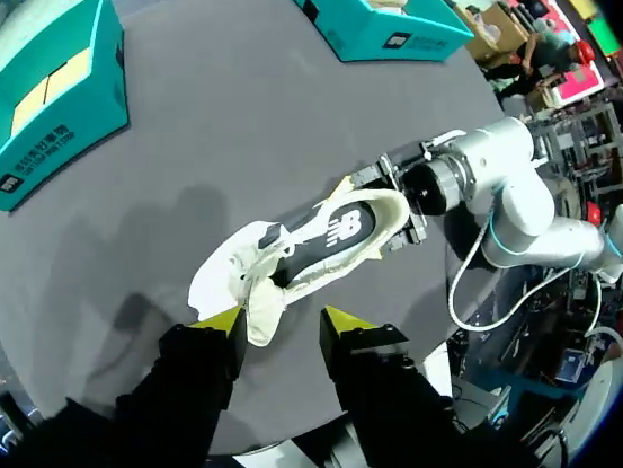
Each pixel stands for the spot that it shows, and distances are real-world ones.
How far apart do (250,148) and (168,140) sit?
12.9cm

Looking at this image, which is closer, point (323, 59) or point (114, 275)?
point (114, 275)

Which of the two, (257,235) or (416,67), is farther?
(416,67)

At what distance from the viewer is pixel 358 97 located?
37.8 cm

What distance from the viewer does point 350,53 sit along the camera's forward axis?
13.68 inches

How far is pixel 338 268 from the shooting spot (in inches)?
11.34

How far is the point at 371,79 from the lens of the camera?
1.275 ft

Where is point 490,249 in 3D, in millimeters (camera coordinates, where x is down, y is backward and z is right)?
(33, -341, 325)

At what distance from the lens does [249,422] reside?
0.31 m

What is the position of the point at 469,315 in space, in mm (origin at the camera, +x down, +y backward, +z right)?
(194, -448, 372)

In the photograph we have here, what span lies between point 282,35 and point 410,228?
0.42m

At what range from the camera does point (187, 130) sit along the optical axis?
0.30 m

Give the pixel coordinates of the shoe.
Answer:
(313, 238)

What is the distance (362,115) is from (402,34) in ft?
0.66

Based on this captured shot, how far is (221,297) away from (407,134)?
41.8 centimetres

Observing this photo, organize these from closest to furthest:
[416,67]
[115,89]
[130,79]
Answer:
[115,89] < [130,79] < [416,67]

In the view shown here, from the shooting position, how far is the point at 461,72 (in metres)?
0.49

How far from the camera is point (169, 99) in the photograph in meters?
0.29
